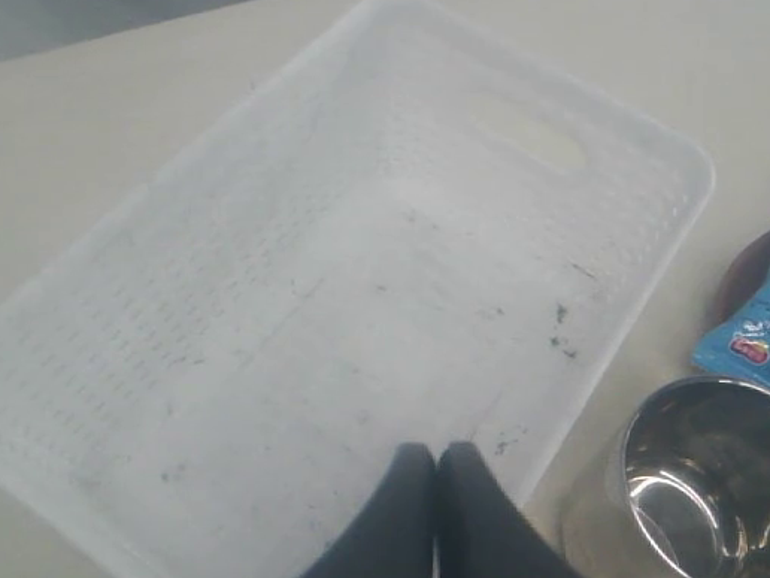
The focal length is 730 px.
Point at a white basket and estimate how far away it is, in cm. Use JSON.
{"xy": [417, 244], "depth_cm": 33.2}
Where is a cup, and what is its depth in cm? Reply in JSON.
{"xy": [715, 513], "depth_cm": 26.8}
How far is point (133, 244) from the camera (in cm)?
23.5
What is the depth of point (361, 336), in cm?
30.7
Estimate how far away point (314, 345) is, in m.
0.303
